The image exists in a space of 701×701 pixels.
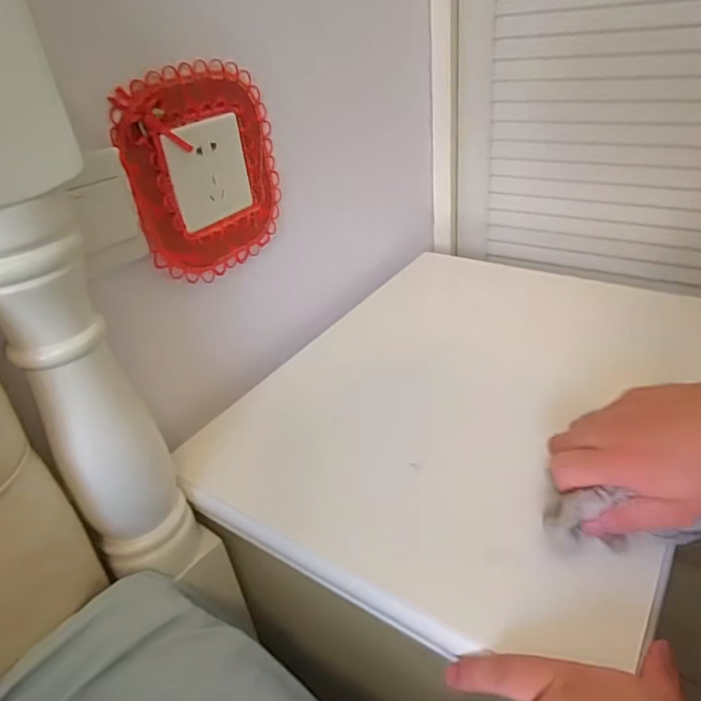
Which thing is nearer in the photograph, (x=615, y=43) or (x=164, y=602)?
(x=164, y=602)

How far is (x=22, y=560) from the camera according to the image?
335 mm

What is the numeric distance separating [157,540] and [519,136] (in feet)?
2.256

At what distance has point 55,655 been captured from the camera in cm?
33.5

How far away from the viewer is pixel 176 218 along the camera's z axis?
1.527 ft

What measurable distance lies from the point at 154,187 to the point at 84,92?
0.445ft

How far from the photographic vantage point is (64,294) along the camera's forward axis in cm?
32.7

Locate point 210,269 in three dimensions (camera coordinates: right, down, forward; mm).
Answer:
(-130, -75, 503)

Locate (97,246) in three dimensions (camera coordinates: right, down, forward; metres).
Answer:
(-0.191, -0.078, 0.411)

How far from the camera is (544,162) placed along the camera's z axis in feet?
2.512

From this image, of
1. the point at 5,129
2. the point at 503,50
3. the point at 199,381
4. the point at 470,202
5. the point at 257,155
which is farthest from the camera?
the point at 470,202

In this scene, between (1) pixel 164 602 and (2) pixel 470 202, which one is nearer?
(1) pixel 164 602

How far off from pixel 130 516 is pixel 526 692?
292mm

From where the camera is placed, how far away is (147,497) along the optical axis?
1.375 feet

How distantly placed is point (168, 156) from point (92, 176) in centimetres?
7.2

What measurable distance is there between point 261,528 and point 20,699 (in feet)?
0.588

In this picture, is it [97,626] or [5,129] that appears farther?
[97,626]

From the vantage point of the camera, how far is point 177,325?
560 millimetres

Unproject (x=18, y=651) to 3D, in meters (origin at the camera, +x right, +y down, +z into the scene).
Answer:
(-0.200, 0.182, 0.328)

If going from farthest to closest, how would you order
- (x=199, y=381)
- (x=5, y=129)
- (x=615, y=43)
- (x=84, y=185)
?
(x=615, y=43) > (x=199, y=381) > (x=84, y=185) > (x=5, y=129)

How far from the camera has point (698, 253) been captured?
28.04 inches

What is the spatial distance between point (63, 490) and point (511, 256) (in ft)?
2.347

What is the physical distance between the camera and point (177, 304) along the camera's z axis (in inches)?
21.70
